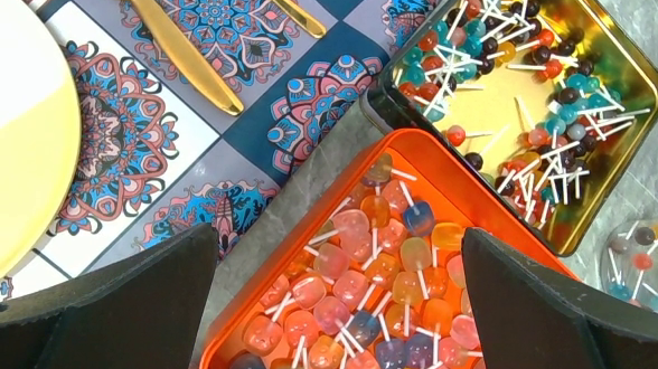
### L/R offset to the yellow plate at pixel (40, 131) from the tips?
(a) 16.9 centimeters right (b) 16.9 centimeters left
b

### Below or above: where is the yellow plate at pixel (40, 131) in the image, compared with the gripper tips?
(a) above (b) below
a

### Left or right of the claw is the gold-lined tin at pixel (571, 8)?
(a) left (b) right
b

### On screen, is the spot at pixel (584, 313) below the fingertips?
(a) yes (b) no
a

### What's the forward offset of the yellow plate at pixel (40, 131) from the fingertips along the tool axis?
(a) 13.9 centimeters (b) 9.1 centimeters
b

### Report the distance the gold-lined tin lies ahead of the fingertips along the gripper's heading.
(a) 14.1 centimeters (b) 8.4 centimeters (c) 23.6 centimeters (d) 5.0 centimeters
c

